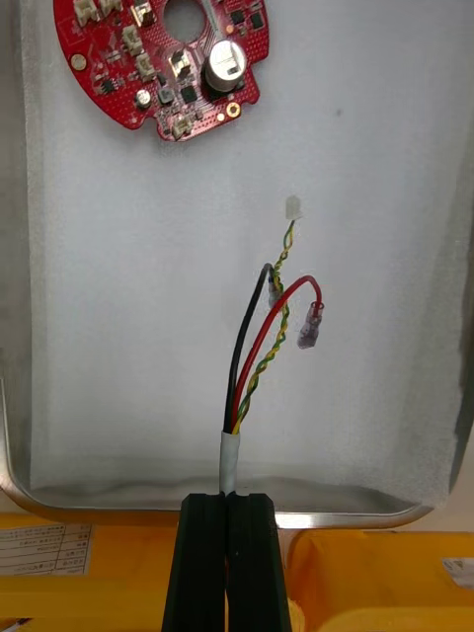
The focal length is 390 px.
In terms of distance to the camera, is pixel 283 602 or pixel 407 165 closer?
pixel 283 602

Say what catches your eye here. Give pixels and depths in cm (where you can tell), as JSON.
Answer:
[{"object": "cable", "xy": [256, 346]}, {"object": "board", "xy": [163, 59], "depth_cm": 16.9}]

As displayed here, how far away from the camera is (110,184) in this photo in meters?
0.19

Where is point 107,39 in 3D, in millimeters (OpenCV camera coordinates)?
(-51, -117, 163)

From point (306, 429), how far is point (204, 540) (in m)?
0.16

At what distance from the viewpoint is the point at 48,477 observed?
0.736ft

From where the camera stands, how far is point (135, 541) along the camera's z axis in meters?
0.23

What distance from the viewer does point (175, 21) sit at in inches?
6.64

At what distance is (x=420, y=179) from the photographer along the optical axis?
0.656 feet

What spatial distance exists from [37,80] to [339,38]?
141 millimetres

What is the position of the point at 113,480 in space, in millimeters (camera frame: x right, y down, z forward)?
(-69, 98, 231)

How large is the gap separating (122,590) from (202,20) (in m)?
0.27

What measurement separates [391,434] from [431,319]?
0.254ft

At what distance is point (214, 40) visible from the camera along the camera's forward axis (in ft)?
0.56

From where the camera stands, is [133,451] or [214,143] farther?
[133,451]

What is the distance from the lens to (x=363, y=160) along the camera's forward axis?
19.6cm

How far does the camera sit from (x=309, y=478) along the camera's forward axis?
0.792ft

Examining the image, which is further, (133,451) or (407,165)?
(133,451)
